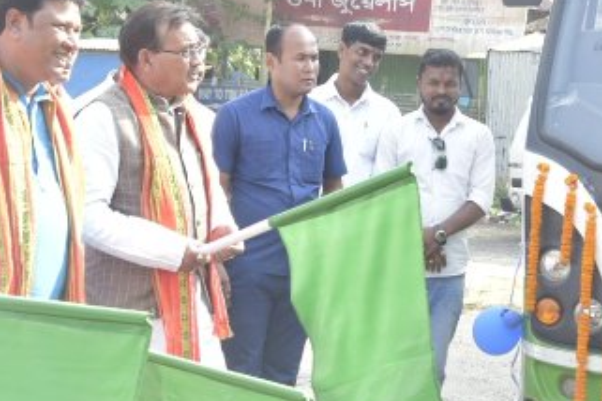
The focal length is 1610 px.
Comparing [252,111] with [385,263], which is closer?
[385,263]

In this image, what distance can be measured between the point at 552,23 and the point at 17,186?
2409 millimetres

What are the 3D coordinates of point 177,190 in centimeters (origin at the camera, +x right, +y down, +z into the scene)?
(-37, -3, 496)

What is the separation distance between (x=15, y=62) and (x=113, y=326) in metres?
1.16

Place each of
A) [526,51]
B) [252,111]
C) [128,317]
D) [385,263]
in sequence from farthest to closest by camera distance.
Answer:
[526,51] → [252,111] → [385,263] → [128,317]

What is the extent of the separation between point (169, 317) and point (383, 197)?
2.39 feet

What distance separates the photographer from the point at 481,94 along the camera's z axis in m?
20.7

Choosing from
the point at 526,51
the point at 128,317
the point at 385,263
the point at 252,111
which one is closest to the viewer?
the point at 128,317

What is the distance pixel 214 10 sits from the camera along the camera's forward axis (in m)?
21.6

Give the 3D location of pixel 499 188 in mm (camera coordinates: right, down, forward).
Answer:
(2488, -147, 20135)

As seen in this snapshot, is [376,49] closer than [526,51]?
Yes

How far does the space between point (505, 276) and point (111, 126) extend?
31.7 feet

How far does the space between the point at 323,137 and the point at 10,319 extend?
9.21 ft

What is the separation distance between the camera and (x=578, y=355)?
5582mm

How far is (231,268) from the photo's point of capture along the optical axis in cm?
586

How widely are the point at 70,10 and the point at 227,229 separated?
1.11m

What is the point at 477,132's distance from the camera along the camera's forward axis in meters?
6.78

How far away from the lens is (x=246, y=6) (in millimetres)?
21505

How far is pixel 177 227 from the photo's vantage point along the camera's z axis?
4939 mm

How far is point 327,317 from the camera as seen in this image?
15.8 ft

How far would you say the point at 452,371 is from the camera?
8962 millimetres

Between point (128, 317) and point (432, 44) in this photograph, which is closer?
point (128, 317)

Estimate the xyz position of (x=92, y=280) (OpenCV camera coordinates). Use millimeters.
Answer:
(-627, 240, 5011)
